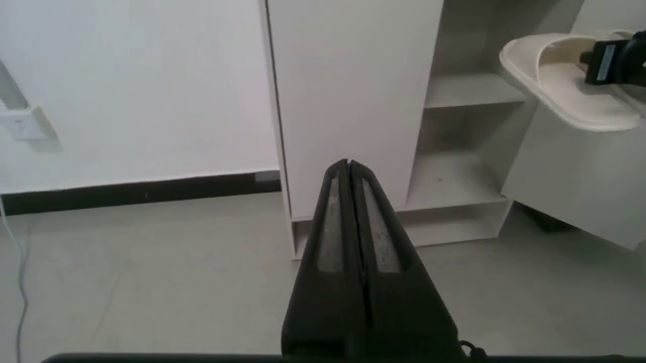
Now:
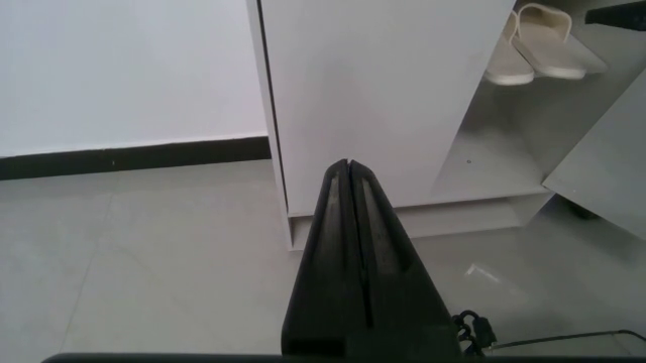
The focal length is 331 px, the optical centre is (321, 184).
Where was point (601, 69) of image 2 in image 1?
[521, 97]
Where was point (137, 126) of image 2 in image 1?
[170, 162]
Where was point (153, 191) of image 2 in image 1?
[179, 217]
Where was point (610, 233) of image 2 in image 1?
[572, 241]
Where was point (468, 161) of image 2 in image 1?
[439, 179]
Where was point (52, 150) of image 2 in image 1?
[99, 184]
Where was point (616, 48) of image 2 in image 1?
[526, 84]
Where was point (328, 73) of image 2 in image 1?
[318, 97]
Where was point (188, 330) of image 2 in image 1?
[205, 325]
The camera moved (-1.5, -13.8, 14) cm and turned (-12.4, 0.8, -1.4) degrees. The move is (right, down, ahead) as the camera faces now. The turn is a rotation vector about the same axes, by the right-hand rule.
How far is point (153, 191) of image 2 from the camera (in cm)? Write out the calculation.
Match in image 1: (179, 217)
Lens distortion: small
With the camera's turn undone = (179, 217) rotated by (12.4, -0.8, 1.4) degrees = (173, 141)
Shift in y = 141 - 191 = -50 px
Pixels from centre = 141 - 184 = -43 px
Depth = (focal length * move down - pixels from centre * move ahead) / shift = (331 * (-13.8) - (-43) * 14) / (-50) = (-4567.8 - (-602)) / (-50) = -3965.8 / (-50) = 79.3 cm
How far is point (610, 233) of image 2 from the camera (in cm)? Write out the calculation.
Match in image 1: (572, 241)
Lens distortion: small
With the camera's turn undone = (572, 241) rotated by (12.4, -0.8, 1.4) degrees = (560, 174)
Shift in y = 174 - 233 = -59 px
Pixels from centre = 174 - 184 = -10 px
Depth = (focal length * move down - pixels from centre * move ahead) / shift = (331 * (-13.8) - (-10) * 14) / (-59) = (-4567.8 - (-140)) / (-59) = -4427.8 / (-59) = 75.0 cm
